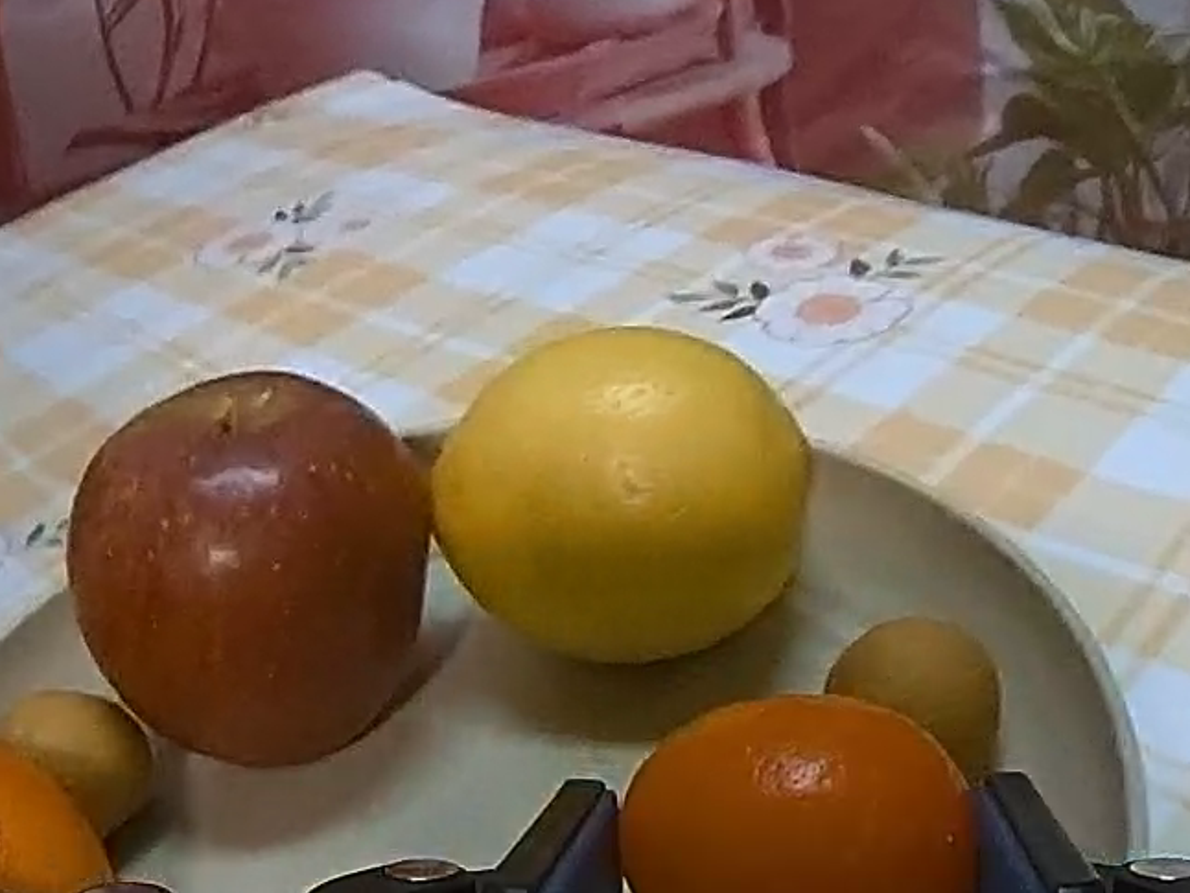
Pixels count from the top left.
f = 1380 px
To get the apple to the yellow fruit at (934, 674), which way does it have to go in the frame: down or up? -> Down.
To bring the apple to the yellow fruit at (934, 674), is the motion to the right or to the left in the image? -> Right.
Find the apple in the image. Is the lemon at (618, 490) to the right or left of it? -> Right.
